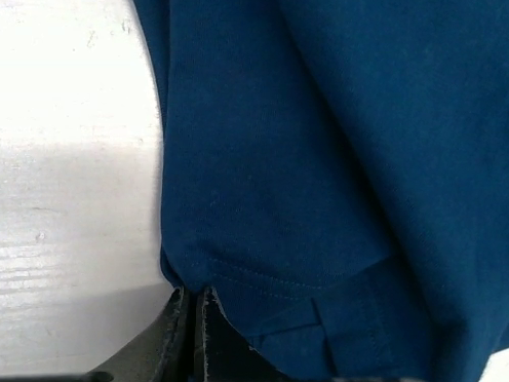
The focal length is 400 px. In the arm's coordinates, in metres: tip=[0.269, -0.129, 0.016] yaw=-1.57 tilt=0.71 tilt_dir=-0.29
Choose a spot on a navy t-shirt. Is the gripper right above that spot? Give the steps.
Navy t-shirt: at (315, 131)
Spot straight below the gripper: (192, 286)
Gap right in the image ≈ 0.040 m
Gap up in the image ≈ 0.058 m
Image right, in the arm's axes = (cos(yaw), sin(yaw)) = (cos(-1.57), sin(-1.57)) = (0.001, -1.000)
Image up, in the arm's axes = (-sin(yaw), cos(yaw)) = (1.000, 0.001)
Move = gap right · image right + gap up · image up = 0.040 · (0.001, -1.000) + 0.058 · (1.000, 0.001) = (0.058, -0.040) m
New position = tip + move = (0.269, -0.129) + (0.058, -0.040) = (0.327, -0.169) m
Length of the move = √(0.058² + (-0.040)²) = 0.070 m
Lined up (within 0.02 m)? 0.070 ≥ 0.02, so no
